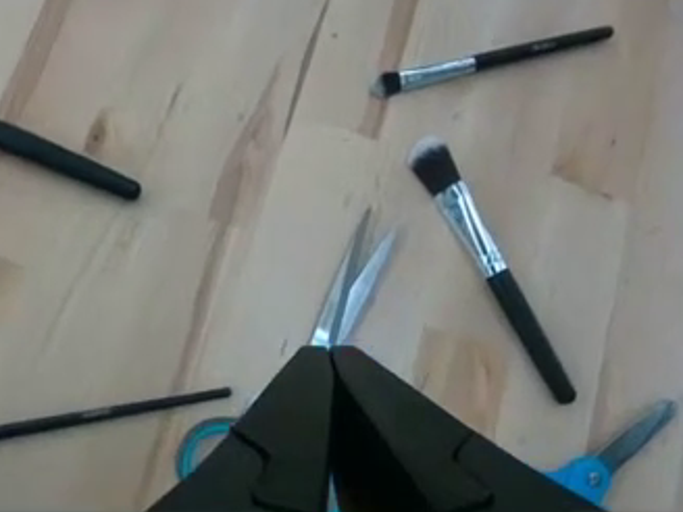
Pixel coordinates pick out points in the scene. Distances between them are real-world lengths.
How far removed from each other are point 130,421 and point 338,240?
0.123m

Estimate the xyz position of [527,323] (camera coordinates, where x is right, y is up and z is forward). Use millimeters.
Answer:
(84, -31, 320)

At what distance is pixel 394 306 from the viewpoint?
31.5cm

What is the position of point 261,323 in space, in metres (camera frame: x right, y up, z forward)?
(-0.036, -0.030, 0.300)

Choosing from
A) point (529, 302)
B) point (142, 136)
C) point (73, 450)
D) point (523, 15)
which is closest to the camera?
point (73, 450)

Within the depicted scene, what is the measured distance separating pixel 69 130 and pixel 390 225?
0.156 m

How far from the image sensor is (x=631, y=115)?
1.204 feet

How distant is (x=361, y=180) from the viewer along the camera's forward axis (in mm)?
326

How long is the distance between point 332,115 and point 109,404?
170mm

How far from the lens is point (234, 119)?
1.046 ft

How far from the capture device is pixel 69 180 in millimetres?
295

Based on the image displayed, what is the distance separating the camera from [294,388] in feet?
0.288

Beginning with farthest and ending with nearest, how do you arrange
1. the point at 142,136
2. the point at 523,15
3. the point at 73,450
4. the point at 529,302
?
the point at 523,15 > the point at 529,302 > the point at 142,136 > the point at 73,450

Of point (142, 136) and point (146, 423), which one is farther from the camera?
point (142, 136)

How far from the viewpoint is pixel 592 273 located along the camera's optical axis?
34.1cm

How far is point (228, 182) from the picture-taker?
12.26 inches

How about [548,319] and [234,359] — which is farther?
[548,319]

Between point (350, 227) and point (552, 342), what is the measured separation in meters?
0.109

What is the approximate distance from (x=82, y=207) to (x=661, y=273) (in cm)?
28.0

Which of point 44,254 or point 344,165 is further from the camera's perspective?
point 344,165

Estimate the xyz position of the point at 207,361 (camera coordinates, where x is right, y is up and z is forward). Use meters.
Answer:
(-0.059, -0.046, 0.291)

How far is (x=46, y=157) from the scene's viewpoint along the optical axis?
287 millimetres

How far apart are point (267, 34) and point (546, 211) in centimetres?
16.3
